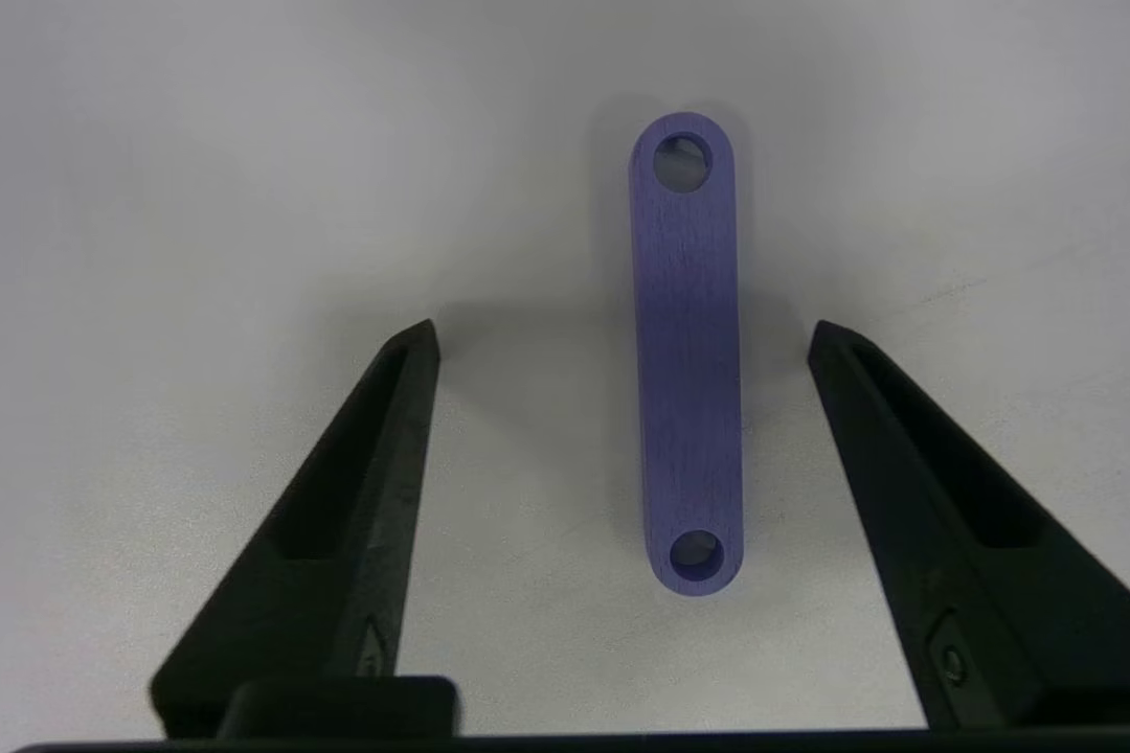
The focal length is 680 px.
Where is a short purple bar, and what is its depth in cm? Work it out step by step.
Pixel: (688, 357)
Edge pixels: (679, 113), (699, 596)
Apparent size = sqrt((699 - 679)**2 + (596 - 113)**2) = 483 px
Real size ~ 8.6 cm
Distance from the camera = focal length * real size / apparent size = 680 * 8.6 / 483 = 12.1 cm
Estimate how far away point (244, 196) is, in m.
0.12
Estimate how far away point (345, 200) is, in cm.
12.5
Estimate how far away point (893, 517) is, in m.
0.09
